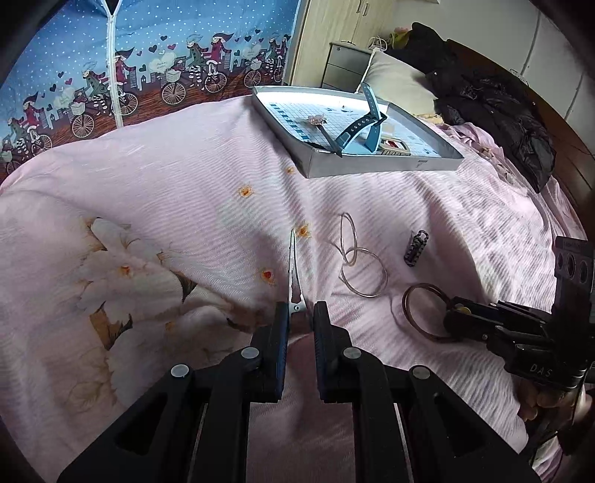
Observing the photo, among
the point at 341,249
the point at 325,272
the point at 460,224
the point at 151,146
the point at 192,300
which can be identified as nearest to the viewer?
the point at 192,300

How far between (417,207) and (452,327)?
0.520ft

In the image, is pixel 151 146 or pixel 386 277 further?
pixel 151 146

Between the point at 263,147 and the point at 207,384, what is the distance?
25.0 cm

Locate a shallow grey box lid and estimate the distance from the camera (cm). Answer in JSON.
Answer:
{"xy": [372, 165], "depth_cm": 25.6}

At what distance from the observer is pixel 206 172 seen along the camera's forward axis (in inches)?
8.08

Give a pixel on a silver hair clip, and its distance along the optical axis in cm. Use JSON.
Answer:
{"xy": [294, 268], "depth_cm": 15.3}

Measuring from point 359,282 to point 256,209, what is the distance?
105 millimetres

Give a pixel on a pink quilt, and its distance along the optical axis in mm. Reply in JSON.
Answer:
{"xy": [186, 193], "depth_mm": 179}

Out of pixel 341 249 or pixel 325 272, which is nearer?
pixel 325 272

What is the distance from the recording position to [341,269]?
0.179 metres

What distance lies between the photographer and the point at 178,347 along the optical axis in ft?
0.360

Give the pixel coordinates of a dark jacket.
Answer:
(491,108)

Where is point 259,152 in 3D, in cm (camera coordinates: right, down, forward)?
(-4.6, -11.3, 24.2)

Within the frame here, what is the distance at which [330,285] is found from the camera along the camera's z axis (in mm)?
161

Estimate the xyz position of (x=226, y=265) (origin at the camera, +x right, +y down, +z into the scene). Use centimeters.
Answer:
(-5.0, 1.1, 15.4)

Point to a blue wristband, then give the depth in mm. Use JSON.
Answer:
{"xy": [372, 123], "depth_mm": 228}

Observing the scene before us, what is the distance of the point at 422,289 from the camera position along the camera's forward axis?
17.8 cm

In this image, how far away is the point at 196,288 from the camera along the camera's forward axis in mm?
137

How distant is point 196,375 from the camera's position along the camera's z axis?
6.8 cm

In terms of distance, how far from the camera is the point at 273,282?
0.154 meters

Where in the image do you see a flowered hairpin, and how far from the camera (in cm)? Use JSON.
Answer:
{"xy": [319, 123], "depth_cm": 30.1}

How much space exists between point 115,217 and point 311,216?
0.181m
